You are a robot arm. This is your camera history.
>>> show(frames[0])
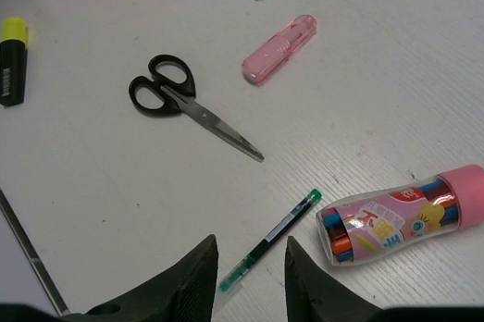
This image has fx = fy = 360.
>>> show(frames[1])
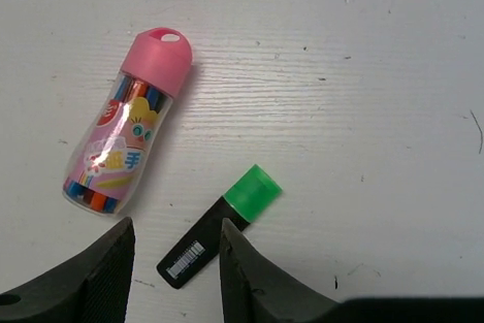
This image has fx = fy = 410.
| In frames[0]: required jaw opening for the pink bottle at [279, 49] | 0.026 meters |
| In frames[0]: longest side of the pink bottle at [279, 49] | 0.088 meters |
